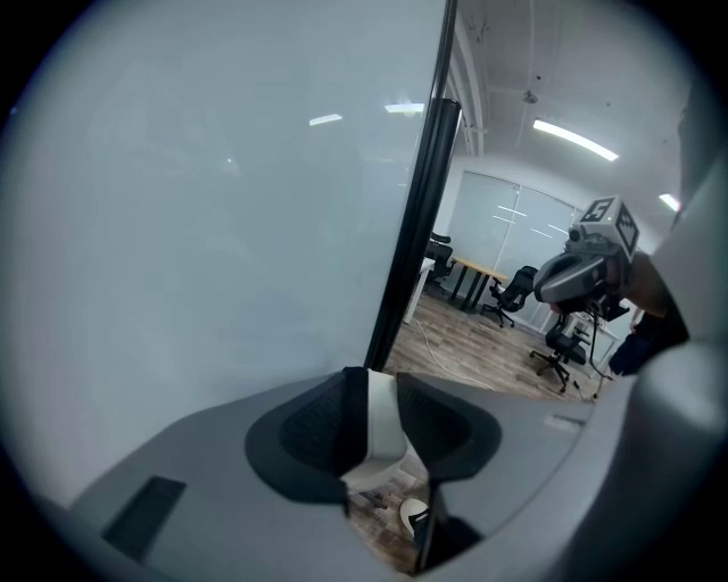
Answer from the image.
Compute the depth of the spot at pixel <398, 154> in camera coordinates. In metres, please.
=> 0.08m
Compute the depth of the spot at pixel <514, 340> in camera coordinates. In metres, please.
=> 2.12m
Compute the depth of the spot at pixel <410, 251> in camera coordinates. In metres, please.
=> 0.14m
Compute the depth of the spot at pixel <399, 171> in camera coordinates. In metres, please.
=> 0.09m
